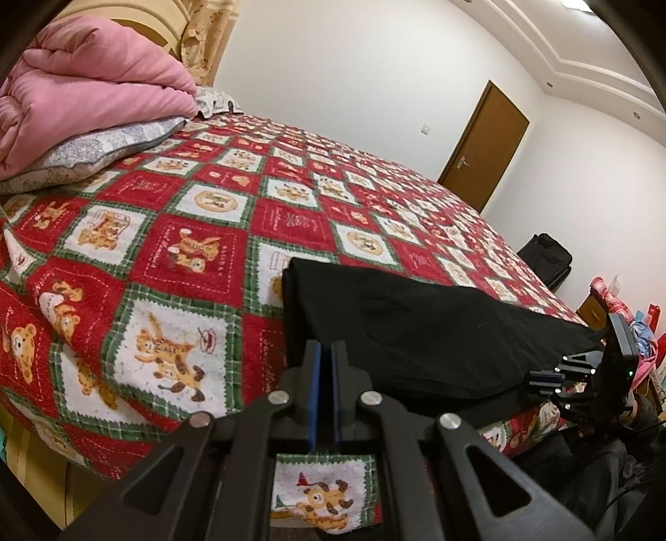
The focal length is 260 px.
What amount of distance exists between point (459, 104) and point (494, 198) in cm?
137.7

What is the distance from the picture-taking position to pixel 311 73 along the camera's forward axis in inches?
64.96

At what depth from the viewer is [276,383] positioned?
0.158m

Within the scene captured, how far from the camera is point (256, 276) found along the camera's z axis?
209 mm

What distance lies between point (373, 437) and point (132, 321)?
15.9 cm

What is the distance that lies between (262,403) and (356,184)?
579 mm

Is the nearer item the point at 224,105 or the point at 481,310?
the point at 481,310

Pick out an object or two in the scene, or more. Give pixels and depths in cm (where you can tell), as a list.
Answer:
- brown door [485,145]: 223.1 cm
- pink duvet [83,83]
- black pants [416,328]: 20.4 cm
- grey pillow [96,156]

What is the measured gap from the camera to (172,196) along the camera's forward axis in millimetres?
237

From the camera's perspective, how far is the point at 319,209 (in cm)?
34.9

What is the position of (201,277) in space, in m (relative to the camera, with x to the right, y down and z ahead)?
(-0.096, -0.004, 0.182)

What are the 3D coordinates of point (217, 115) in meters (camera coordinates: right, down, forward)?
(-0.458, -0.716, 0.836)

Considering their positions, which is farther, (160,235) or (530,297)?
(530,297)

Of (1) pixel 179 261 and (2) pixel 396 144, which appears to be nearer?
(1) pixel 179 261

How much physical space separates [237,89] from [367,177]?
185.8 cm

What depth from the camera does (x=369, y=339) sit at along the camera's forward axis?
0.581 feet

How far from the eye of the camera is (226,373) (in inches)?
5.82

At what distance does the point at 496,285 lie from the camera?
477 millimetres
